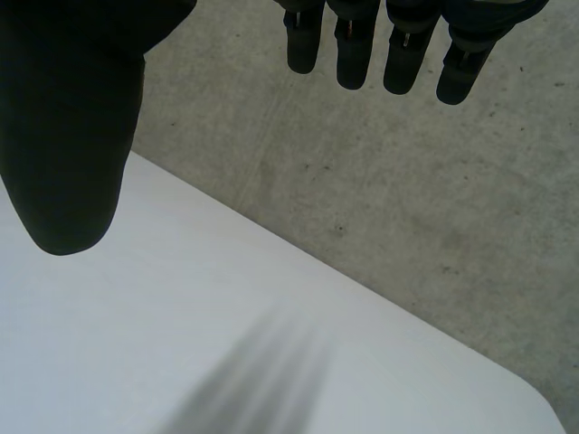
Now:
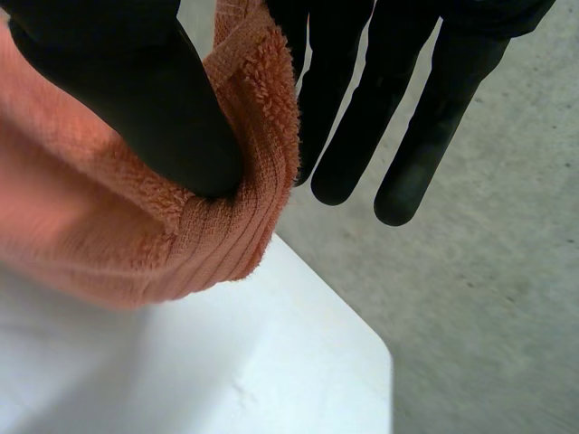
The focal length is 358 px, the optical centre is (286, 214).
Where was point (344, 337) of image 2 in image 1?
[490, 391]
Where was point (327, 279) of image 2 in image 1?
[438, 324]
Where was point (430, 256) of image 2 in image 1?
[555, 269]
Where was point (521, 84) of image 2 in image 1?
out of view
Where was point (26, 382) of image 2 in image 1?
out of view
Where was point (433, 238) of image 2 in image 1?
[553, 247]
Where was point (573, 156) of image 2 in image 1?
out of view
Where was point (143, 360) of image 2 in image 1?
out of view
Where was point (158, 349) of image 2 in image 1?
out of view
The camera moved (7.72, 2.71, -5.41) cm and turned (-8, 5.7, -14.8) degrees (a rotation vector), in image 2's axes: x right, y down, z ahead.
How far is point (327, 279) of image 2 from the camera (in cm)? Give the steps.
Match in image 1: (438, 324)
Lens distortion: small
With the camera's turn undone = (438, 324) rotated by (8, -5.7, 14.8) degrees = (369, 297)
Parallax in x = 369 - 327 = 42 px
Pixels from centre = 369 - 286 = 83 px
Depth = (focal length * move right - pixels from centre * move ahead) / parallax = (358 * 7.72 - 83 * (-5.41)) / 42 = (2763.76 - (-449.03)) / 42 = 3212.79 / 42 = 76.5 cm
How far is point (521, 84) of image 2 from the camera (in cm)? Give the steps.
Match in image 1: out of view, so can't triangulate
Depth ~ 58.1 cm
